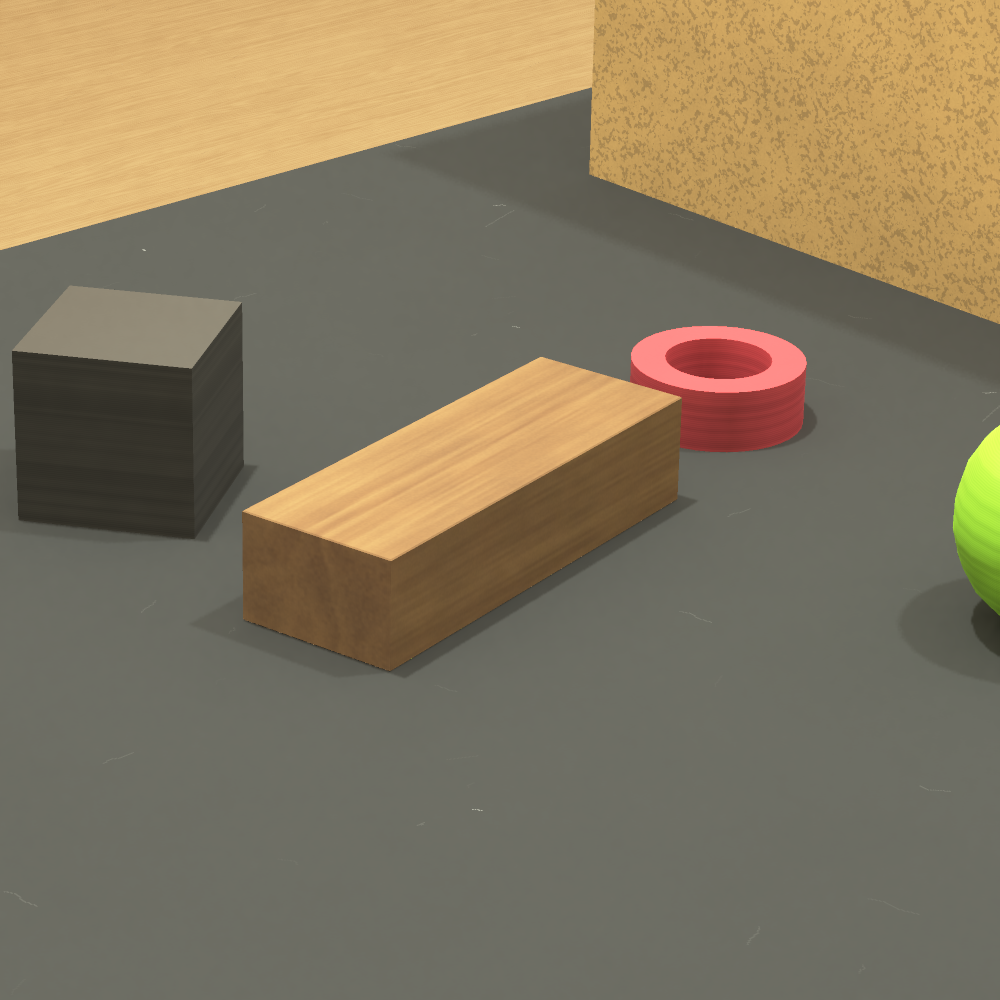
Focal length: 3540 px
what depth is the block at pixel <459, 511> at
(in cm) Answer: I'd say 92.3 cm.
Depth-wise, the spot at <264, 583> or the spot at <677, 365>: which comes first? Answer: The spot at <264, 583> sits closer.
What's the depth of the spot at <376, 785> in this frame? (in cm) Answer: 85.5 cm or so.
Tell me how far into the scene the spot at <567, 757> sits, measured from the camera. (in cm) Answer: It's about 87.0 cm away.
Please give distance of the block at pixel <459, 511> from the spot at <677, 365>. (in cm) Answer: 16.6 cm
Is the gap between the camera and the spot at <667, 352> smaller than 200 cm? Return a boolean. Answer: True
